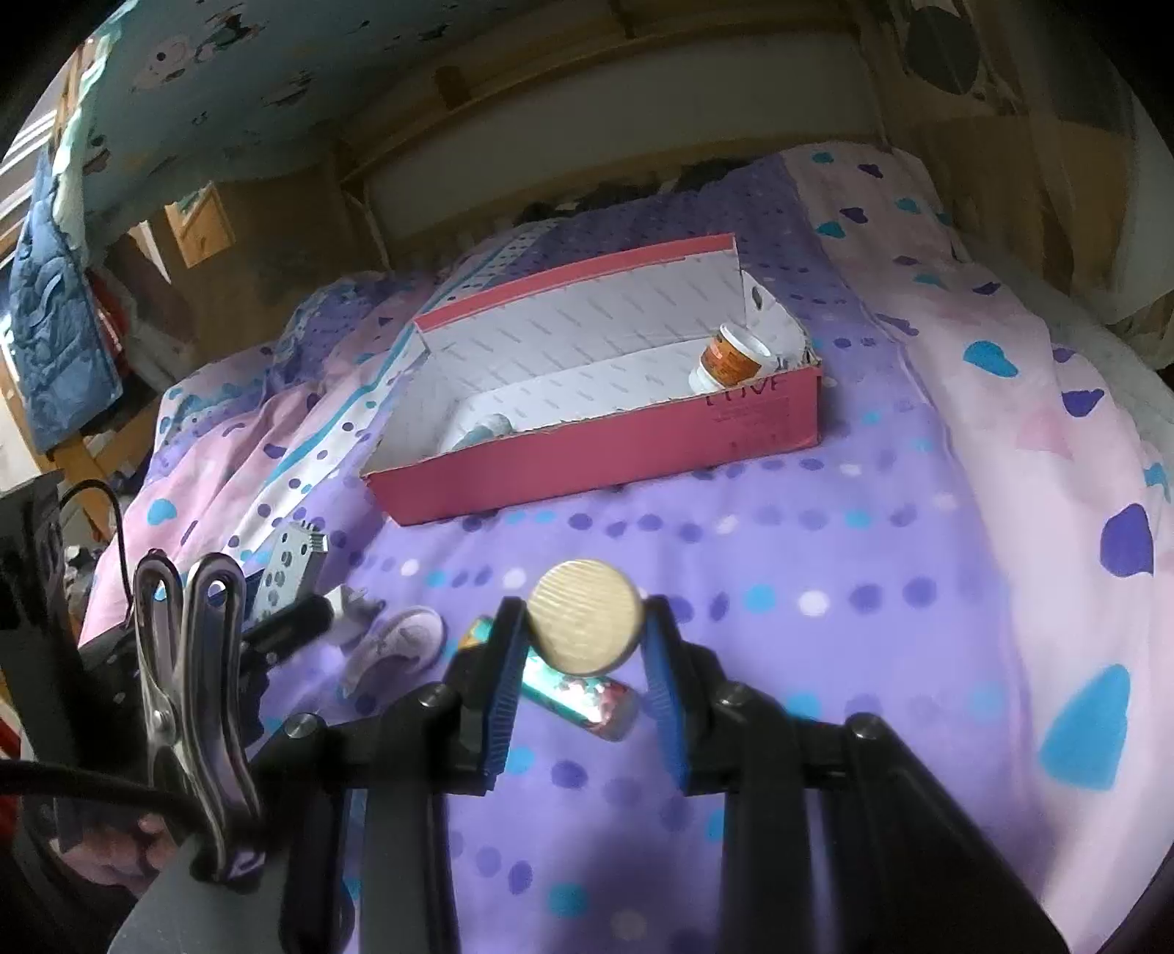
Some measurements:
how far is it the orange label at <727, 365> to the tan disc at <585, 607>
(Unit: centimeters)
17.4 centimeters

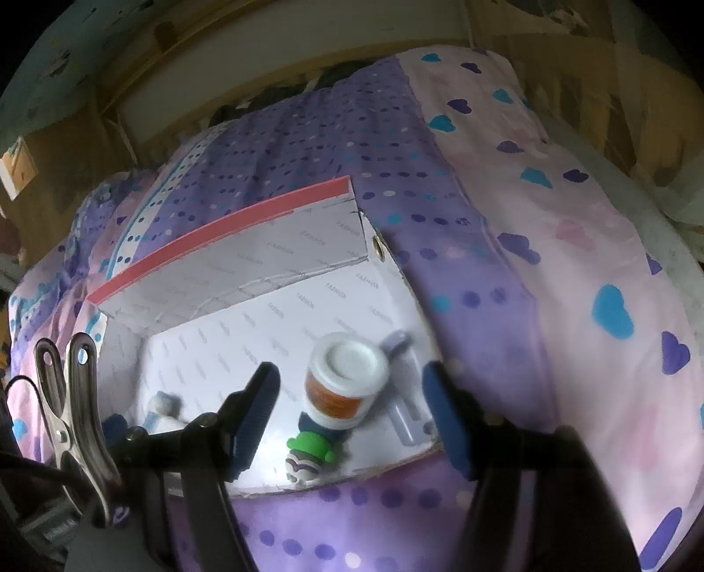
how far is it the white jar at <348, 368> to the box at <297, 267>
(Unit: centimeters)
11.9 centimeters

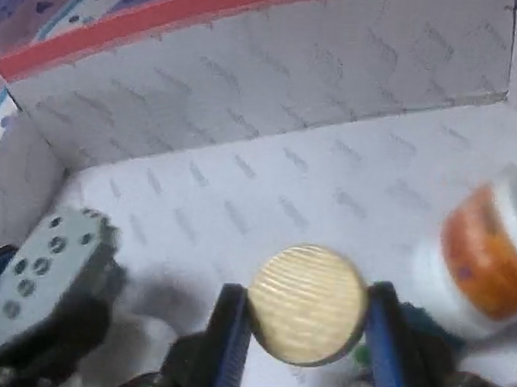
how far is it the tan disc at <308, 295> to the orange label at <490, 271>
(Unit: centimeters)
4.8 centimeters

